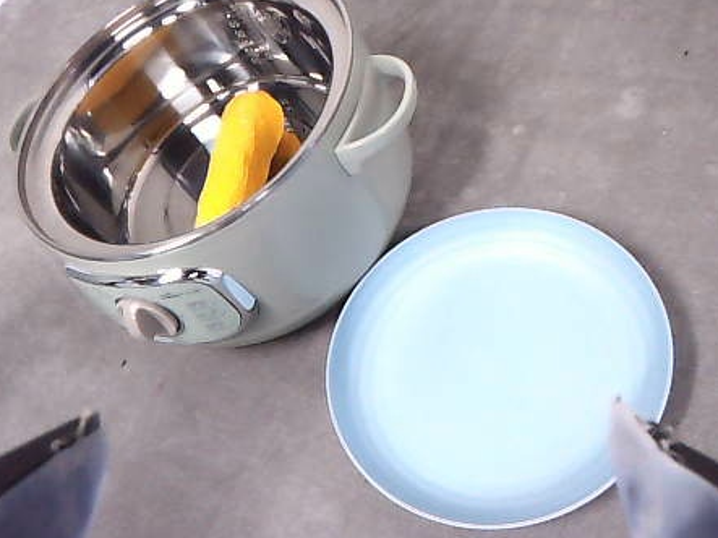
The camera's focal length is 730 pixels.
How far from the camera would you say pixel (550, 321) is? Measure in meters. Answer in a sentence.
Its depth is about 0.434 m.
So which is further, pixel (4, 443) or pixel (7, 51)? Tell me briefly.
Pixel (7, 51), by depth.
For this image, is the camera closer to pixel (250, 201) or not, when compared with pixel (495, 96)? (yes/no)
Yes
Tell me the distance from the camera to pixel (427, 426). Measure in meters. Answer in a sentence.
The camera is 0.428 m from pixel (427, 426).
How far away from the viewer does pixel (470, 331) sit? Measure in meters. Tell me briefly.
Roughly 0.450 m.
